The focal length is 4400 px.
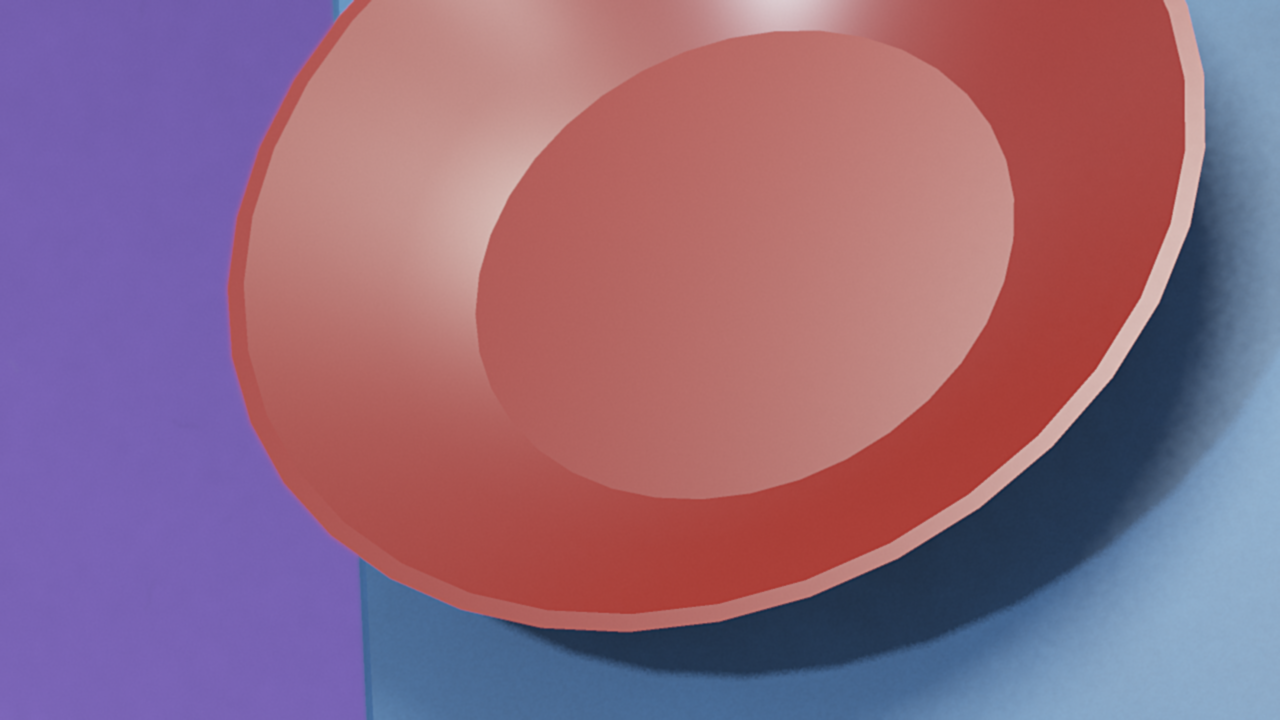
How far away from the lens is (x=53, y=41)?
194.4 cm

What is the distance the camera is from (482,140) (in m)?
0.743

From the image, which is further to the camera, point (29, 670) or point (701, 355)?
point (29, 670)

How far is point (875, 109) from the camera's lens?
725mm

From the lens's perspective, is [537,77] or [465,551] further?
[537,77]

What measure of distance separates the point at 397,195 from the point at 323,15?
3.850ft

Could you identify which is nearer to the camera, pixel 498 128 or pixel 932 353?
pixel 932 353

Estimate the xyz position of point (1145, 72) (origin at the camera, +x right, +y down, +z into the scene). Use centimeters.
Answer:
(7.9, -4.5, 69.1)

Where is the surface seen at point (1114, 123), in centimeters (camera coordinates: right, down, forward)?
(7.5, -3.7, 69.3)

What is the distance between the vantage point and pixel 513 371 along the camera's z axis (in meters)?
0.719

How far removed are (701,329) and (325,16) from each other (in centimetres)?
120.6

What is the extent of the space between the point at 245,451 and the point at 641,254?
3.516 ft

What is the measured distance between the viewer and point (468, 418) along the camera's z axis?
0.713 m

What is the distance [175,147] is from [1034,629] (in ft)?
4.116

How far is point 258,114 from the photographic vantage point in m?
1.881

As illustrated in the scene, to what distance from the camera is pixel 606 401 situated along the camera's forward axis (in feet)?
2.329

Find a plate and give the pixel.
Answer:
[697,282]

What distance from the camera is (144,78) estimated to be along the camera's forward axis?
1914 mm
